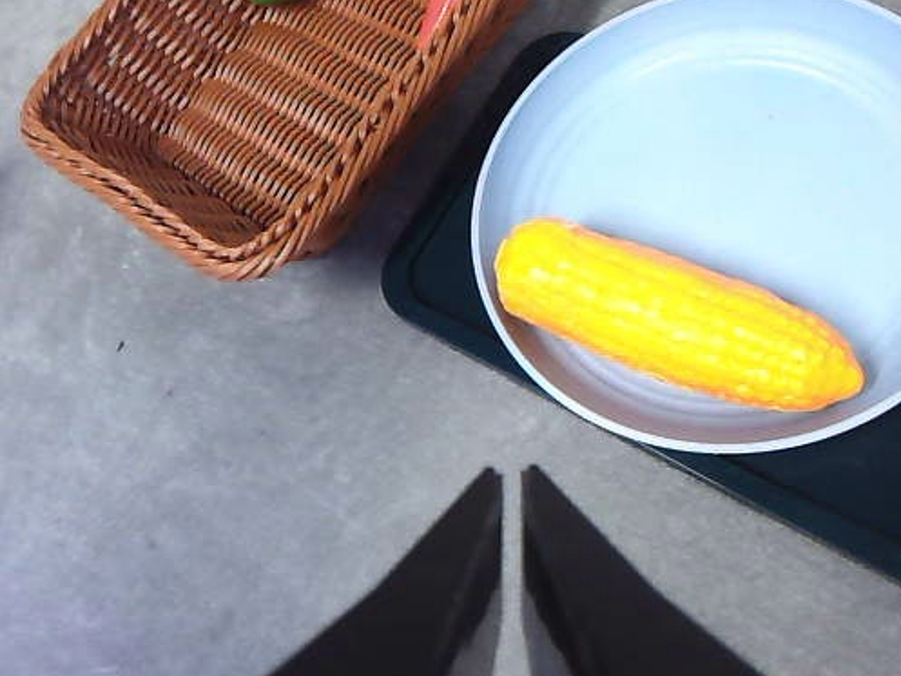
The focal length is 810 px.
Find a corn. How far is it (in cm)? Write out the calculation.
Location: (700, 328)
Edge pixels: (496, 256), (861, 387)
Size in the image = sqrt((861 - 496)^2 + (387 - 256)^2) = 388 px
Physical size ≈ 13.5 cm
Distance from the camera = focal length * physical size / size in the image = 810 * 13.5 / 388 = 28.2 cm
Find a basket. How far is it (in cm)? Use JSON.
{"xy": [236, 124], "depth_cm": 42.5}
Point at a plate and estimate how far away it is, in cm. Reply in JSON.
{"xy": [780, 135], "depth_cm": 34.0}
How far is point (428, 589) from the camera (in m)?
0.084
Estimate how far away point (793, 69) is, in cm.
34.6
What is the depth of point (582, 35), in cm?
39.5
